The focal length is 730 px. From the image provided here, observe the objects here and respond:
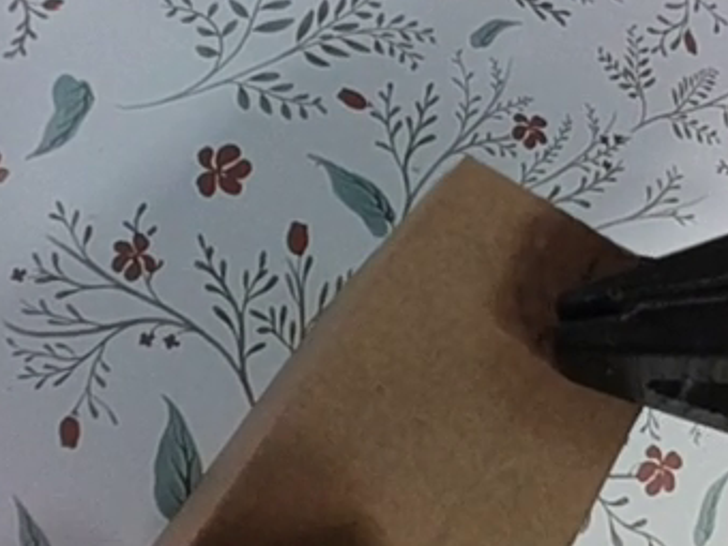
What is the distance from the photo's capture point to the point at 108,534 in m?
0.173

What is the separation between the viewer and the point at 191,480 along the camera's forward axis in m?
0.183

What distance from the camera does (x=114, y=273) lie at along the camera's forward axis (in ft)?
0.625

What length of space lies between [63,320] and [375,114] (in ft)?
0.369

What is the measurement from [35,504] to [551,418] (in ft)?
0.437

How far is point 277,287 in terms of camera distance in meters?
0.202

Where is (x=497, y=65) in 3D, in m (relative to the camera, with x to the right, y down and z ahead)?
(0.046, -0.072, 0.243)

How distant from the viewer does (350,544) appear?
0.326 ft

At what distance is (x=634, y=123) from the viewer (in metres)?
0.256

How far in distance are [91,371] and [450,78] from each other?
0.146 metres

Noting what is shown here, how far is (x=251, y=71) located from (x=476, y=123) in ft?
0.247

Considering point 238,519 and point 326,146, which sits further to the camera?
point 326,146

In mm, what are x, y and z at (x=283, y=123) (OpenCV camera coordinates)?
(-24, -45, 215)

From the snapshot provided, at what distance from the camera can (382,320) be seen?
4.31 inches

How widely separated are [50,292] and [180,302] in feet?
0.118

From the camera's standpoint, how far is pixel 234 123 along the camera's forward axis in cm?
21.0

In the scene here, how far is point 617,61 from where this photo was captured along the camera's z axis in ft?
0.858

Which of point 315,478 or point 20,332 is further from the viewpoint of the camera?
point 20,332

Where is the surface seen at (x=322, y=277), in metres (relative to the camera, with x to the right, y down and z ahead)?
(-0.012, 0.001, 0.207)

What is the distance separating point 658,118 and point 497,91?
71mm

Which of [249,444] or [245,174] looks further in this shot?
[245,174]

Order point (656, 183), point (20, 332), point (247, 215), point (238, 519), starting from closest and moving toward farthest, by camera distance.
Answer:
point (238, 519), point (20, 332), point (247, 215), point (656, 183)

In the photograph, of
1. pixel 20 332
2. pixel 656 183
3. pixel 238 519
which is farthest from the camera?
pixel 656 183
